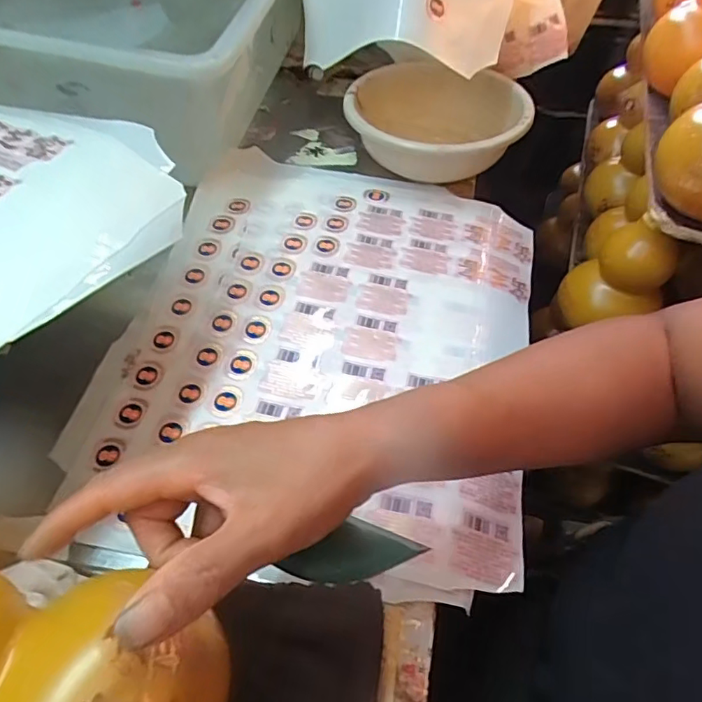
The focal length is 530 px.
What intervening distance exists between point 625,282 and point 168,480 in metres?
0.47

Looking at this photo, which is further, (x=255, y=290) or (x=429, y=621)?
(x=255, y=290)

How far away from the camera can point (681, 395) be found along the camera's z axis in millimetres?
288

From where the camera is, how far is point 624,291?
0.53 m

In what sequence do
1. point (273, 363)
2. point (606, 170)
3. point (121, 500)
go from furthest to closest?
1. point (606, 170)
2. point (273, 363)
3. point (121, 500)

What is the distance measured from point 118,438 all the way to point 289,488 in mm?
226

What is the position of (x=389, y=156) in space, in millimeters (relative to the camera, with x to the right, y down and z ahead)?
(38, -194, 532)

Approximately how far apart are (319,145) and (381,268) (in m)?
0.22

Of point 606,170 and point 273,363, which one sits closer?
point 273,363

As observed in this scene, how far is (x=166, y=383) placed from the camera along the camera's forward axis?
1.350ft

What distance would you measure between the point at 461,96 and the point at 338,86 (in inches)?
7.43

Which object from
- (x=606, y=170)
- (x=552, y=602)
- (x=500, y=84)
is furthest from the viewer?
(x=606, y=170)

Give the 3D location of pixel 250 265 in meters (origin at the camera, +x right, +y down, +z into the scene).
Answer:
(-0.089, -0.076, 0.474)

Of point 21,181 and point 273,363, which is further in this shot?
point 273,363

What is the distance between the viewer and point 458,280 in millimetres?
475

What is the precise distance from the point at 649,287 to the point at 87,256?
1.612ft

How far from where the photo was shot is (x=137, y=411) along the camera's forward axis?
0.40m

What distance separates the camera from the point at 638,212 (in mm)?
558

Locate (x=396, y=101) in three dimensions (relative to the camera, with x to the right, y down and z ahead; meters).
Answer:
(0.052, -0.285, 0.609)

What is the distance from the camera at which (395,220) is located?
520 millimetres

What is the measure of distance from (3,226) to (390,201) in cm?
33.8

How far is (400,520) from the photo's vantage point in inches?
13.38

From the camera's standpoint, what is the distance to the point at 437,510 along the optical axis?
345 mm
